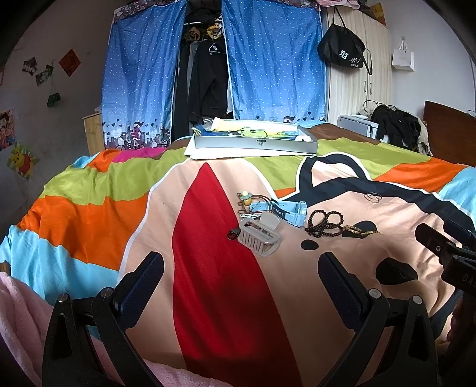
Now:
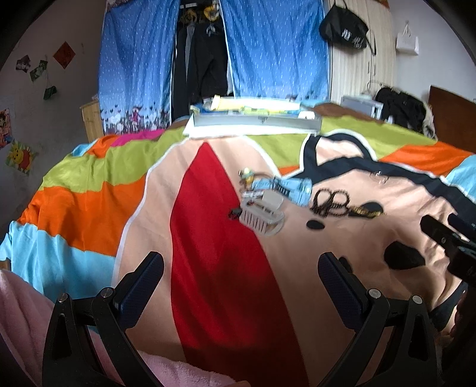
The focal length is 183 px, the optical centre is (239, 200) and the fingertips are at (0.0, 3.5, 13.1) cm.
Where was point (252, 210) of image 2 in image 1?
[250, 230]
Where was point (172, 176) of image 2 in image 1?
[174, 196]
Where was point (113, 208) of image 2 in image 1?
[115, 223]
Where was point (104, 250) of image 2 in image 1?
[107, 264]
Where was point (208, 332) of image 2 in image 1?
[208, 344]
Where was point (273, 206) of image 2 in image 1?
[270, 227]
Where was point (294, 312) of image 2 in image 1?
[289, 326]
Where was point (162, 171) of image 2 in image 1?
[164, 190]
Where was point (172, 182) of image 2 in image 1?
[174, 202]
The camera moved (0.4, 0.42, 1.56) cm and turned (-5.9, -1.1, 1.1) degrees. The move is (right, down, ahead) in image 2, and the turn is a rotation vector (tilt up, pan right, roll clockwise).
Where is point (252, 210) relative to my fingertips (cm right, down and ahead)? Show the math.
Same point in image 1: (250, 230)
Lens distortion: small
Without the rotation = (250, 230) rotated by (5.9, 1.1, -1.1) degrees = (254, 211)
Disparity in x = 254 - 252 = 2 px, too small to triangulate
Depth by eye ≈ 24.0 cm
Right of the camera = (x - centre x) * depth / focal length = (252 - 239) * 24.0 / 183 = 1.7 cm
Down from the camera = (y - centre y) * depth / focal length = (210 - 200) * 24.0 / 183 = 1.3 cm
From the fingertips = (right, down, depth) - fingertips = (1.7, 1.3, 24.0) - (0.0, 3.5, 13.1) = (1.7, -2.2, 10.9) cm
Would the fingertips close on that exact spot? no
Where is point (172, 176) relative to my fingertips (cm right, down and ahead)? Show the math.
Same point in image 1: (174, 196)
Lens distortion: small
Without the rotation = (174, 196) rotated by (5.9, 1.1, -1.1) degrees = (177, 178)
Disparity in x = 177 - 172 = 5 px, too small to triangulate
Depth by eye ≈ 32.1 cm
Right of the camera ≈ -12.3 cm
Down from the camera ≈ -4.3 cm
From the fingertips = (right, down, depth) - fingertips = (-12.3, -4.3, 32.1) - (0.0, 3.5, 13.1) = (-12.3, -7.8, 19.0) cm
Would the fingertips close on that exact spot? no
